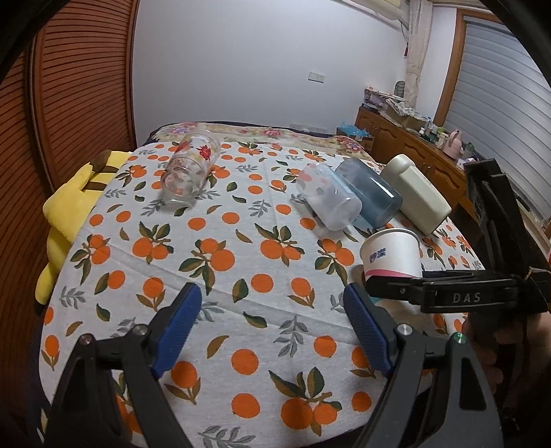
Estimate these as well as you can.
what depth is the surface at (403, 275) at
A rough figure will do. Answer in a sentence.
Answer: The camera sees the surface at (403, 275) at a depth of 16 cm.
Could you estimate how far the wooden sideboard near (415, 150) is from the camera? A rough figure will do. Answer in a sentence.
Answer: The distance between the camera and the wooden sideboard near (415, 150) comes out to 138 cm.
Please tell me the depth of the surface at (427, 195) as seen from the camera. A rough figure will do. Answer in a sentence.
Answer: By my estimate, the surface at (427, 195) is 28 cm from the camera.
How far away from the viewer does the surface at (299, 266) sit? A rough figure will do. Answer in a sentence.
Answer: In this image, the depth of the surface at (299, 266) is roughly 22 cm.
